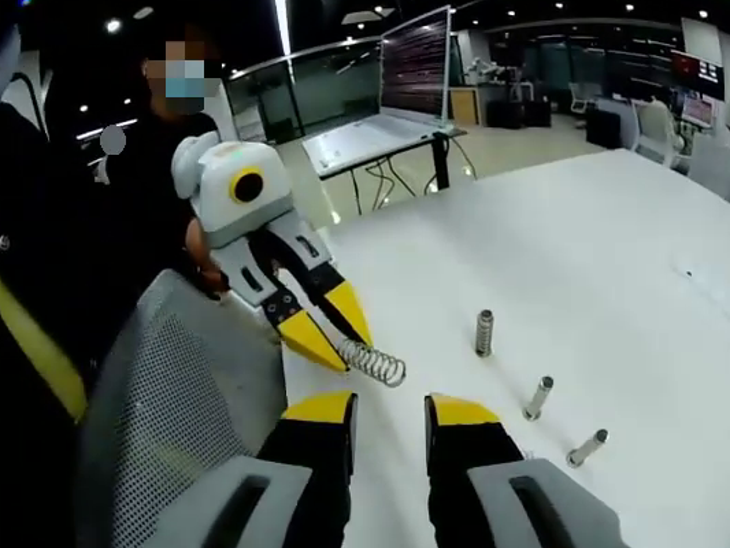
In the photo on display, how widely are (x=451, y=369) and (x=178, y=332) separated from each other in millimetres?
273

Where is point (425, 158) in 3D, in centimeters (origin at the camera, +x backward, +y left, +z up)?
(-314.8, -69.0, 135.4)

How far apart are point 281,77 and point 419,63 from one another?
5191mm

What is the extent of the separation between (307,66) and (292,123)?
3.775ft

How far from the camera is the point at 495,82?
3682mm

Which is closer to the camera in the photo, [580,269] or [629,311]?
[629,311]

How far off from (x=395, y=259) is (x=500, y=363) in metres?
0.234

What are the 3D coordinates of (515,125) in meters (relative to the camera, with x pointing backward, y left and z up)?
(-3.779, -2.395, 2.413)

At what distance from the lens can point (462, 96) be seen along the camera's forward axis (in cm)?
392.9

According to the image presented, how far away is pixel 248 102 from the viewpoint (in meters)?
4.438

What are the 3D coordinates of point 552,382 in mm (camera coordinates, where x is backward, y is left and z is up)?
(-172, -138, -82)

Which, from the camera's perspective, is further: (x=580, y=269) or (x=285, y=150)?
(x=285, y=150)

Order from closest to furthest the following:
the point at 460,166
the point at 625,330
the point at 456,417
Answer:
1. the point at 456,417
2. the point at 625,330
3. the point at 460,166

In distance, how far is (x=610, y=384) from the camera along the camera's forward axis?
0.633 feet

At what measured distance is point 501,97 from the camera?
146.95 inches

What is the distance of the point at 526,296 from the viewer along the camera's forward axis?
317 mm

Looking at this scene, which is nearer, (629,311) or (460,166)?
(629,311)

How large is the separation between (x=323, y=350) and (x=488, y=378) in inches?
6.81

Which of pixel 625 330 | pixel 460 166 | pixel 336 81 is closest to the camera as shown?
pixel 625 330

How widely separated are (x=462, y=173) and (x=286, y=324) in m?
2.807

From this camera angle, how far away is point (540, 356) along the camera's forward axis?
24.9 cm

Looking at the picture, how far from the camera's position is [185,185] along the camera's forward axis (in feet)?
0.569

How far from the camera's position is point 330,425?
0.083 m
